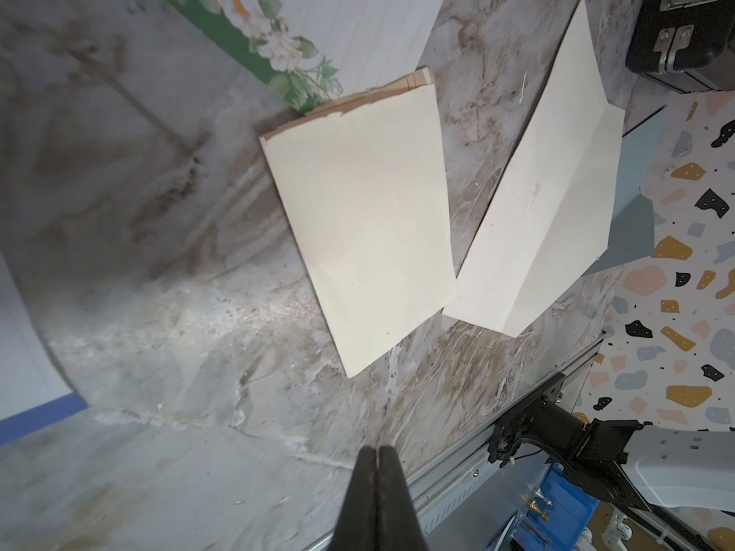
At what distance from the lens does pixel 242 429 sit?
0.510 feet

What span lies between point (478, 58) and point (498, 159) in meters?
0.062

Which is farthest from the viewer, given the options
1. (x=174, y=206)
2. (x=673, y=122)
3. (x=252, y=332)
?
(x=673, y=122)

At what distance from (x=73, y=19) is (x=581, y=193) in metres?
0.341

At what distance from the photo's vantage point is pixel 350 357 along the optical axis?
0.602ft

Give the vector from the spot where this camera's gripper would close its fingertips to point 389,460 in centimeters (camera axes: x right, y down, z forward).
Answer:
(0.2, -0.6, -1.0)

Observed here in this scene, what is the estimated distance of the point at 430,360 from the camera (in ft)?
0.794

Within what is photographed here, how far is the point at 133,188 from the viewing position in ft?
0.332

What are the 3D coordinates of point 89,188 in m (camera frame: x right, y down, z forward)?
(-0.081, -0.024, 0.095)

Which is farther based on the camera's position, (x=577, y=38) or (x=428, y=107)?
(x=577, y=38)

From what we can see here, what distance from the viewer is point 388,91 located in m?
0.142

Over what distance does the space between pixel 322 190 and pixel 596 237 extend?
27.3 centimetres

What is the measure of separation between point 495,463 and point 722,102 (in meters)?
0.621

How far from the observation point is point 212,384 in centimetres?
13.8

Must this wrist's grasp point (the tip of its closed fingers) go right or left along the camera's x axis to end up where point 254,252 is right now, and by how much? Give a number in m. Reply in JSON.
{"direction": "left", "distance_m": 0.051}

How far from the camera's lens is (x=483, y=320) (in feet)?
0.880

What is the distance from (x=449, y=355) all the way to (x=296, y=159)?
0.641 feet

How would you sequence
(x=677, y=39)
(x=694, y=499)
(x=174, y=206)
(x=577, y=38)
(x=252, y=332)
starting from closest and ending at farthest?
1. (x=174, y=206)
2. (x=252, y=332)
3. (x=577, y=38)
4. (x=677, y=39)
5. (x=694, y=499)

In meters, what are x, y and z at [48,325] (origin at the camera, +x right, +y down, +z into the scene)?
(-0.098, 0.015, 0.099)

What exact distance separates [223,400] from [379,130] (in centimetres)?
13.7

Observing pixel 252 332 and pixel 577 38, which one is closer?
pixel 252 332

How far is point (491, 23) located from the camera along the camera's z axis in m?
0.167

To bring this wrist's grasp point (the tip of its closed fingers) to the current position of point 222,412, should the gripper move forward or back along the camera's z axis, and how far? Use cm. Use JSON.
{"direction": "forward", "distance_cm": 5.3}

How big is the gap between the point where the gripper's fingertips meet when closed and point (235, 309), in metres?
0.082

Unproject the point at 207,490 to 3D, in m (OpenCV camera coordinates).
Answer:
(-0.080, 0.101, 0.155)

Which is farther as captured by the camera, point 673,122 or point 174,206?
point 673,122

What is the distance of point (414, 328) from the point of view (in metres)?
0.213
